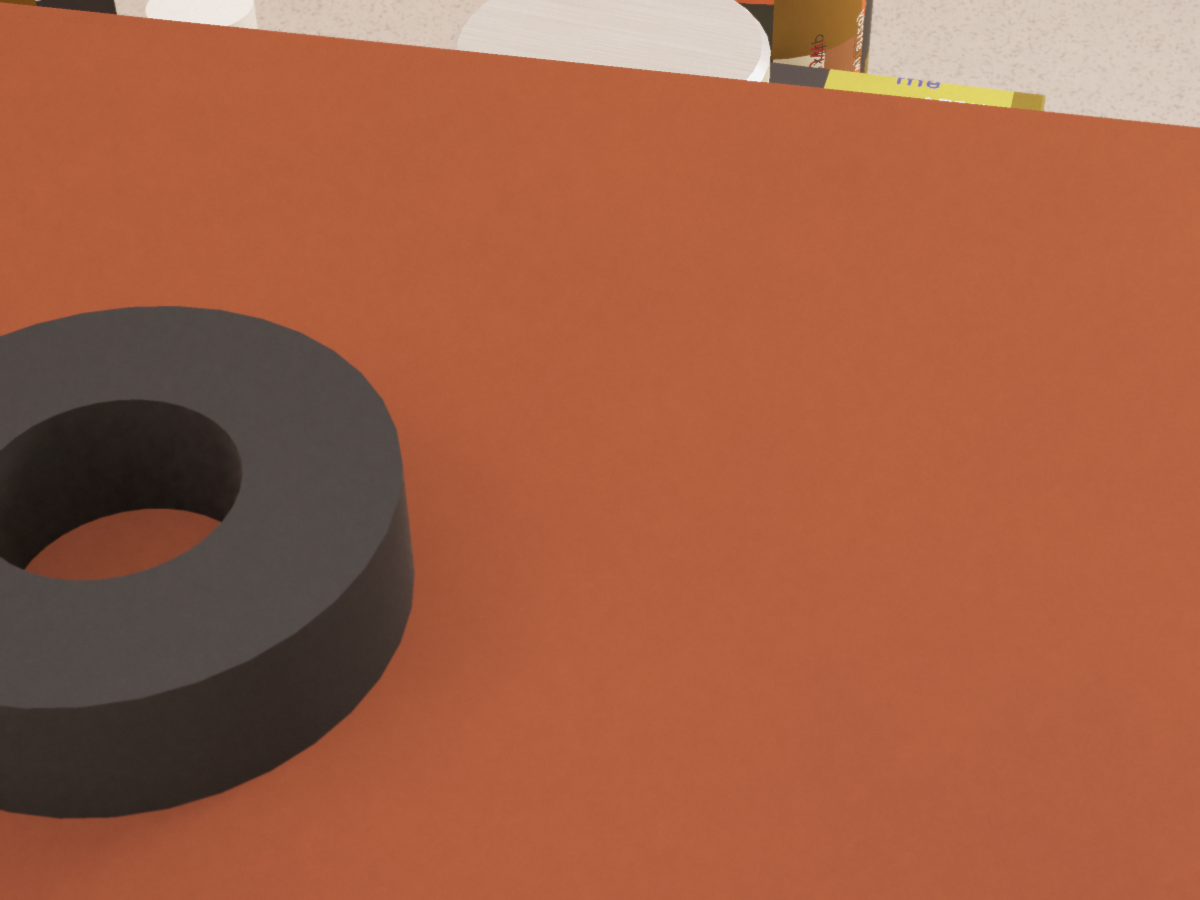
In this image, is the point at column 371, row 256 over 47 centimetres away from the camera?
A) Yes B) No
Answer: B
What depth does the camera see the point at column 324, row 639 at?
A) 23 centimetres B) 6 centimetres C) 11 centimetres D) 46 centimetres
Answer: A
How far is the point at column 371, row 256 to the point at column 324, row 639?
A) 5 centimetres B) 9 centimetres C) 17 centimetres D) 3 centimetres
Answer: B
